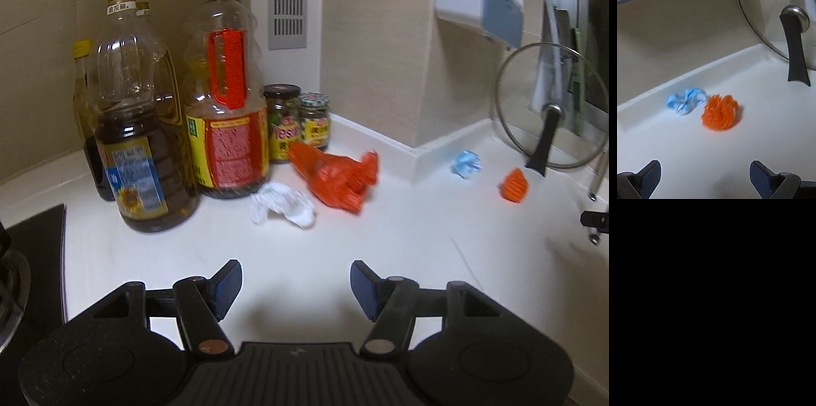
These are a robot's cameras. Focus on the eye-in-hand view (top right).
Q: What distance separates the crumpled blue scrap near column 685, row 101 from the camera?
A: 411 millimetres
Q: Width of the crumpled blue scrap near column 685, row 101 please.
A: 46 millimetres
Q: From end to end, how long is the crumpled blue scrap near column 685, row 101?
A: 89 millimetres
Q: I'd like the distance from the camera to the orange wad near column 720, row 112.
A: 329 millimetres
